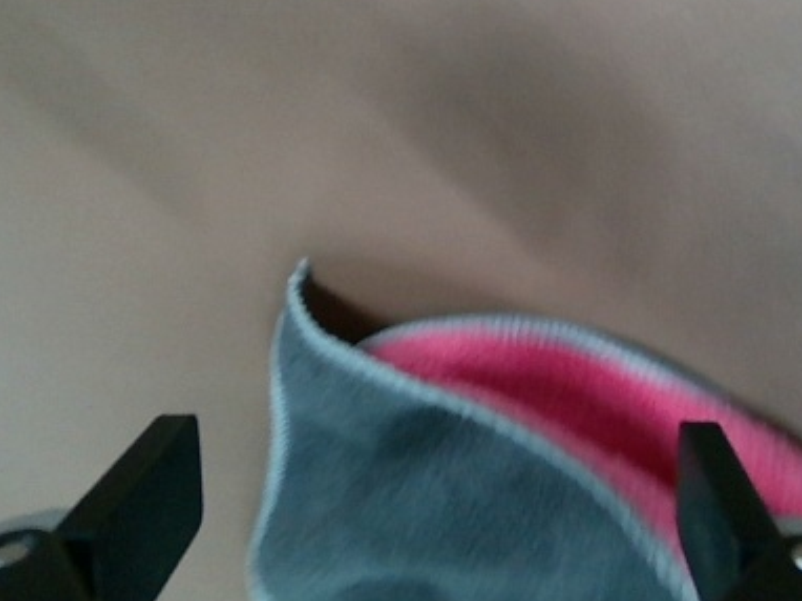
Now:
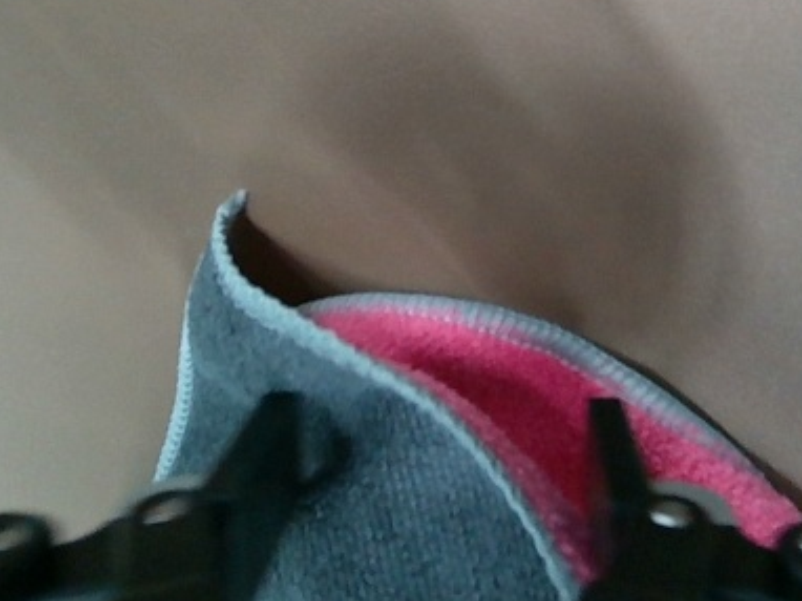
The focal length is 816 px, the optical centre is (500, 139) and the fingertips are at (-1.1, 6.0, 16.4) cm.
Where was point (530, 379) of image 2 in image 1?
[549, 370]
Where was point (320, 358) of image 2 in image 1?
[384, 387]
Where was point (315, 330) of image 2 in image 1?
[378, 365]
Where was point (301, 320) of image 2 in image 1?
[366, 358]
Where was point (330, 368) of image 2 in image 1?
[393, 394]
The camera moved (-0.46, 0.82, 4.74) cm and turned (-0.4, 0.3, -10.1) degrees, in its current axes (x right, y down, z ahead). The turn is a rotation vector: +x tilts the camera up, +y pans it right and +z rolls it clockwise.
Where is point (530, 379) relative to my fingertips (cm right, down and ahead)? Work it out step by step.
Same point in image 1: (549, 370)
Lens distortion: small
Corrected for the turn = (549, 370) rotated by (0.4, -0.3, 10.1) degrees = (504, 368)
Disparity in x = 504 - 530 = -26 px
Pixels from centre = 504 - 500 = 4 px
Depth = (focal length * move right - pixels from centre * move ahead) / disparity = (816 * (-0.46) - 4 * 4.74) / (-26) = (-375.36 - 18.96) / (-26) = -394.32 / (-26) = 15.2 cm
Right of the camera = (x - centre x) * depth / focal length = (530 - 500) * 15.2 / 816 = 0.6 cm
Down from the camera = (y - centre y) * depth / focal length = (379 - 139) * 15.2 / 816 = 4.5 cm
Offset = (right, down, depth) - fingertips = (0.6, 4.5, 15.2) - (-1.1, 6.0, 16.4) = (1.7, -1.5, -1.2) cm
Between the fingers? maybe
